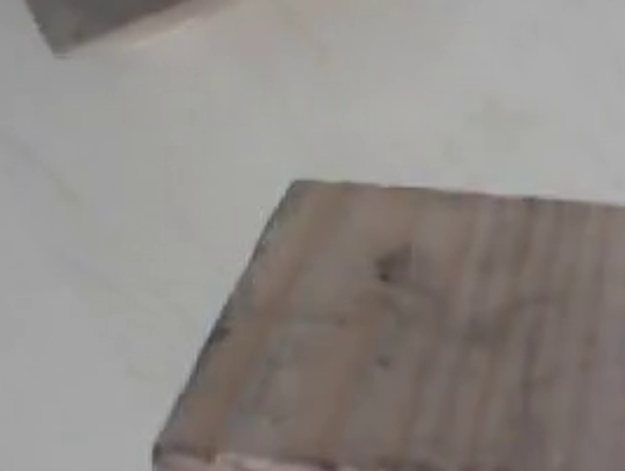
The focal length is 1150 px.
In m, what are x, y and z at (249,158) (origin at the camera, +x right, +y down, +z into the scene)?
(-0.011, -0.014, 0.212)

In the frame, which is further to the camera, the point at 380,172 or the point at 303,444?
the point at 380,172

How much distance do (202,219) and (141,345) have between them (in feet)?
0.09

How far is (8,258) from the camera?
0.715 feet

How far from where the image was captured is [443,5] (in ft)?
0.68

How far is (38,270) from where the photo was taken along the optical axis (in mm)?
218

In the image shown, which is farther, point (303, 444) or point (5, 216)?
point (5, 216)

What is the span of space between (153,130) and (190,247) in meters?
0.02

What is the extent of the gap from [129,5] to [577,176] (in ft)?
0.31

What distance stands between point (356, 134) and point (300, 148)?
0.01m

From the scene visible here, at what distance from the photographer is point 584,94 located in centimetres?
20.8

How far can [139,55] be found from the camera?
210 millimetres

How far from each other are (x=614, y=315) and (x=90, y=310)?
0.440ft

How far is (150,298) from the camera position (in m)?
0.22

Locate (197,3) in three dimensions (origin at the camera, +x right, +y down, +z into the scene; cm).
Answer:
(-1.5, -3.0, 15.4)

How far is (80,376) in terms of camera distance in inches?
8.70

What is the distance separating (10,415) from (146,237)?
4.3 centimetres

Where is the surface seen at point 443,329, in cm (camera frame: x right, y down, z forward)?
(1.2, 0.8, 10.2)

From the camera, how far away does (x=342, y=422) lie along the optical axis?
3.68 inches

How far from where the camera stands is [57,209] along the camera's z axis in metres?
0.22
